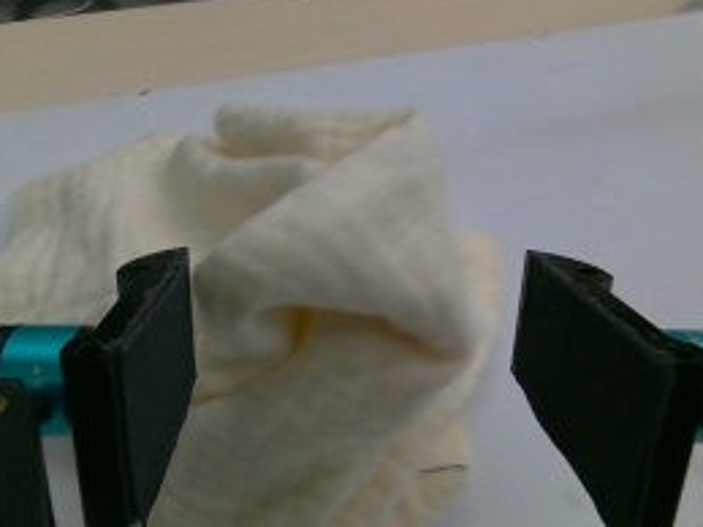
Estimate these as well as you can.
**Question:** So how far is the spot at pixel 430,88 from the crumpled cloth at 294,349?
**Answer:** 18.5 centimeters

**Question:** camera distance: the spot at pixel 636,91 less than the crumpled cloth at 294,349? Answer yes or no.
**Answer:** No

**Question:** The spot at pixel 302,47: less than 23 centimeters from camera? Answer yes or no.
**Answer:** No

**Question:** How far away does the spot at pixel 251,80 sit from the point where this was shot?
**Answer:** 25.5 centimeters

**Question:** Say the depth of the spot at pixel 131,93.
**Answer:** 23.8 centimeters

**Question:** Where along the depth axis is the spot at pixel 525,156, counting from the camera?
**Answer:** 25.4 centimeters

